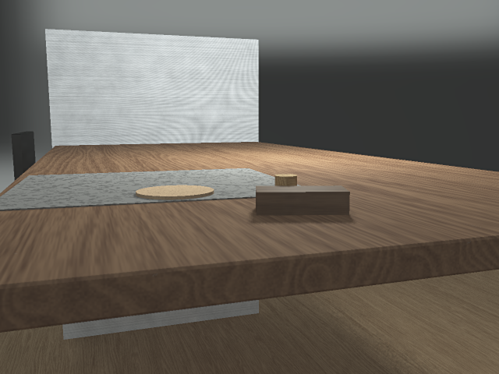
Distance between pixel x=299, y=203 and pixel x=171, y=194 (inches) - 6.8 inches
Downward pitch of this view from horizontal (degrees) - 8 degrees
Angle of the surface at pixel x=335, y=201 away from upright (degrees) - 0 degrees
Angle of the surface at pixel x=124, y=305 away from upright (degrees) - 0 degrees
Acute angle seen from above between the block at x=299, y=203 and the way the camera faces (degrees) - 90 degrees
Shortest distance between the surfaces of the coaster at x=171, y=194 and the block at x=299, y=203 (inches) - 3.4 inches
